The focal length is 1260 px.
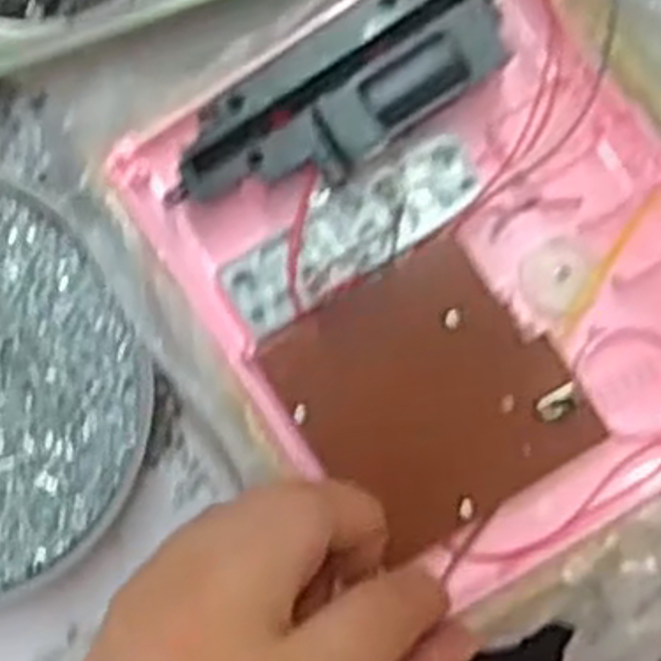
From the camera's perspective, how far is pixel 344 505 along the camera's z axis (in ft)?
1.08

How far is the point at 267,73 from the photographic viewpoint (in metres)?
0.35

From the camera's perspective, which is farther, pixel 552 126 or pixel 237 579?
pixel 552 126

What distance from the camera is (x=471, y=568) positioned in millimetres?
373

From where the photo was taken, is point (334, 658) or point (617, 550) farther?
point (617, 550)

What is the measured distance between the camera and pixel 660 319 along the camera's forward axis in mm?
372

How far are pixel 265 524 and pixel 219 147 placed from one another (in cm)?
10.5

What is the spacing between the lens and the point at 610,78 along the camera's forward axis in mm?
359

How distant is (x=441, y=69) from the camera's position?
1.091 ft

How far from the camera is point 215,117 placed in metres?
0.35

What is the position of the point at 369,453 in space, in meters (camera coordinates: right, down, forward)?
(0.011, 0.035, 0.364)

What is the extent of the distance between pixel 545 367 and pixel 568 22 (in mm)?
96

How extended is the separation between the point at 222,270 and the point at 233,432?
0.154 ft

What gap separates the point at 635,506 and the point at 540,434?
0.03 m

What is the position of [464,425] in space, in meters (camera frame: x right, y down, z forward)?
(0.037, 0.027, 0.365)

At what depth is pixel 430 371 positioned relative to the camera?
1.191 feet

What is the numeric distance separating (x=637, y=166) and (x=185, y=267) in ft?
0.42

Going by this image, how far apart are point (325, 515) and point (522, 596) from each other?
2.98 inches

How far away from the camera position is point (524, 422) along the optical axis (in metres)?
0.36

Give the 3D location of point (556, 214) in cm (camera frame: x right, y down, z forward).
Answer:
(6.4, -3.3, 36.9)

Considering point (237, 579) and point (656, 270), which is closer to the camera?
point (237, 579)
